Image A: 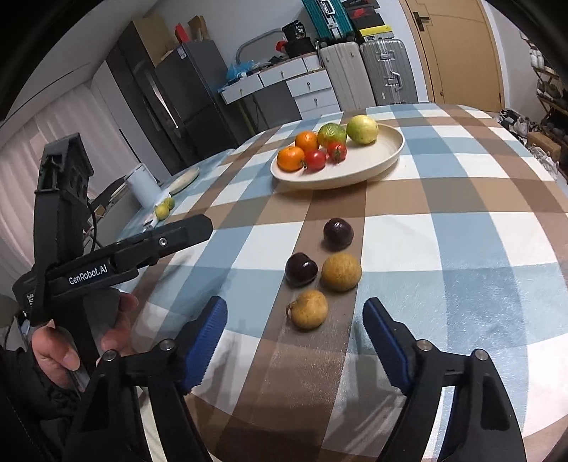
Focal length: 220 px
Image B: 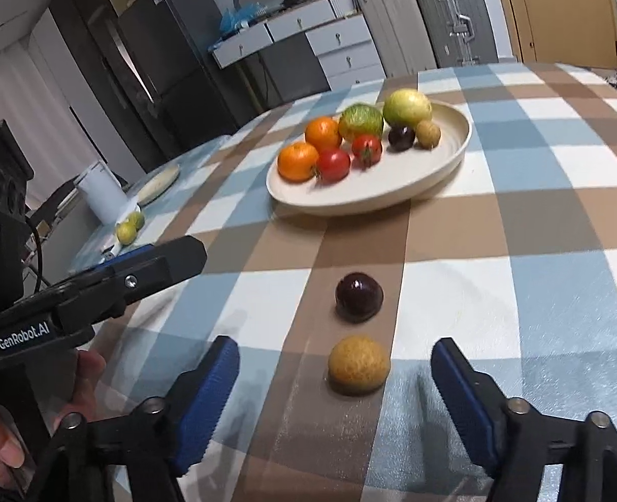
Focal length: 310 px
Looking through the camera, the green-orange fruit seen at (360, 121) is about 283 mm away.
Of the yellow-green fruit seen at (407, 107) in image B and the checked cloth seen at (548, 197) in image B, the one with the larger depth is the yellow-green fruit.
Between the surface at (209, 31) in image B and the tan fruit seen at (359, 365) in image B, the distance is 2387 mm.
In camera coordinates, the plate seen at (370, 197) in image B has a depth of 202 mm.
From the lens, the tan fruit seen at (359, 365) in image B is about 126 mm away.
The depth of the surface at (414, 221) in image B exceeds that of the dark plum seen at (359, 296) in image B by 49 mm.
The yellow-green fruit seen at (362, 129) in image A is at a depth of 279 mm.
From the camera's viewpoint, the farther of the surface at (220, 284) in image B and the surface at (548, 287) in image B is the surface at (220, 284) in image B.
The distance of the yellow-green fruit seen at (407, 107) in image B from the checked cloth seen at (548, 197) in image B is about 158 mm.
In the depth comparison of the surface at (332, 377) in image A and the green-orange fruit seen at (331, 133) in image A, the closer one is the surface at (332, 377) in image A.
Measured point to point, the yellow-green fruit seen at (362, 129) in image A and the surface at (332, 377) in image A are 312 mm apart.
